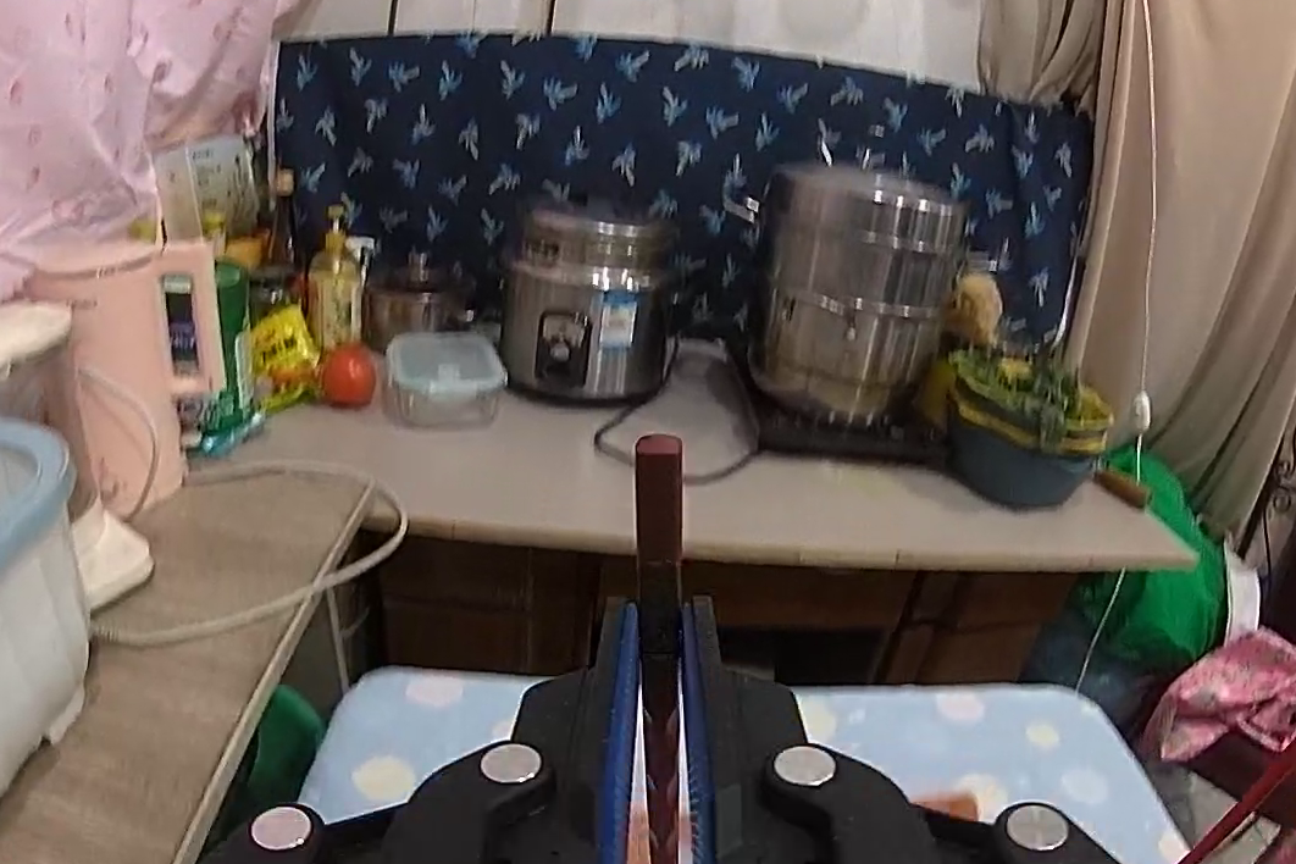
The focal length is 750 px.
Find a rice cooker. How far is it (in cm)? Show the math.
Location: (583, 313)
Edge pixels: (583, 404), (594, 212)
Size in the image = sqrt((594 - 583)**2 + (404 - 212)**2) = 192 px
Real size ~ 25.9 cm
Distance from the camera = focal length * real size / size in the image = 750 * 25.9 / 192 = 101.2 cm
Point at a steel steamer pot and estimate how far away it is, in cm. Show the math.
Location: (858, 289)
Edge pixels: (818, 417), (855, 169)
Size in the image = sqrt((855 - 818)**2 + (417 - 169)**2) = 251 px
Real size ~ 32.9 cm
Distance from the camera = focal length * real size / size in the image = 750 * 32.9 / 251 = 98.3 cm
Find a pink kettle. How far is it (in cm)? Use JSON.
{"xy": [144, 352], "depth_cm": 57.9}
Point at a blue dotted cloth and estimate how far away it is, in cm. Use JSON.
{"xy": [438, 729], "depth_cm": 53.1}
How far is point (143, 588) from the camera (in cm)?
50.8
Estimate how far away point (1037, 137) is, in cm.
115.1
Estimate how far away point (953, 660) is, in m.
1.02
